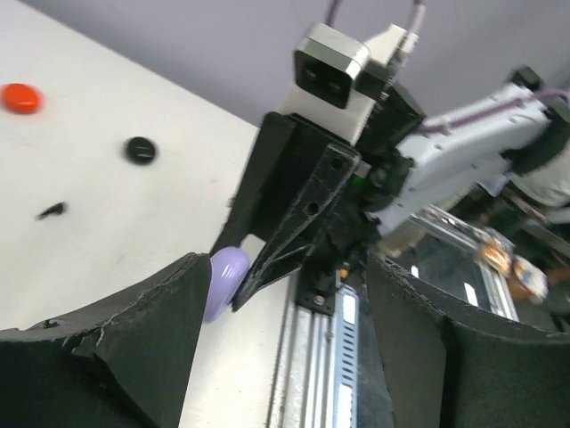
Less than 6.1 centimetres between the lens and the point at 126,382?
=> No
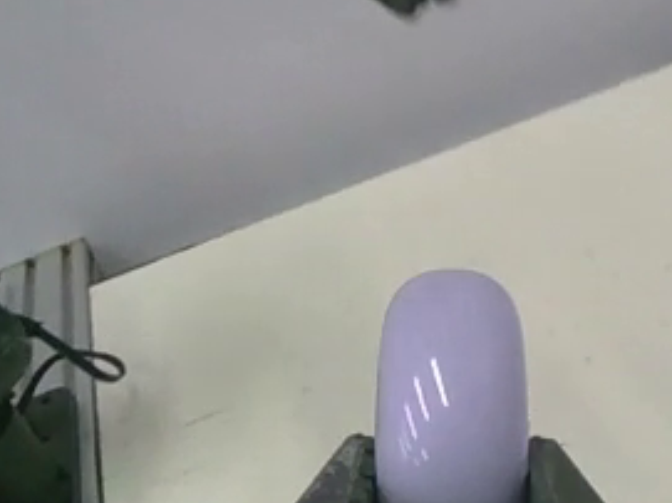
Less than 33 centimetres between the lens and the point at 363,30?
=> No
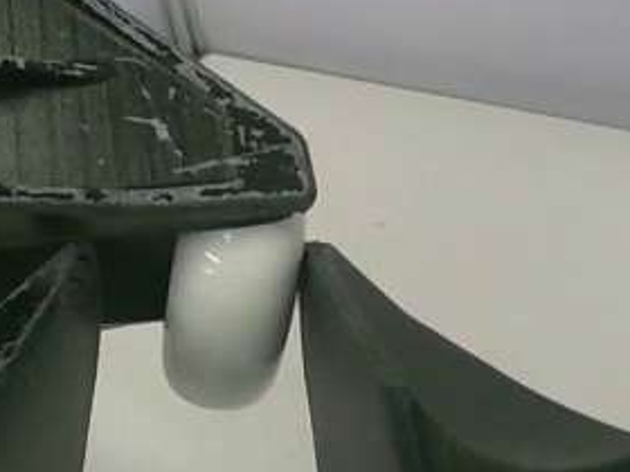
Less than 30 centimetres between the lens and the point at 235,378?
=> Yes
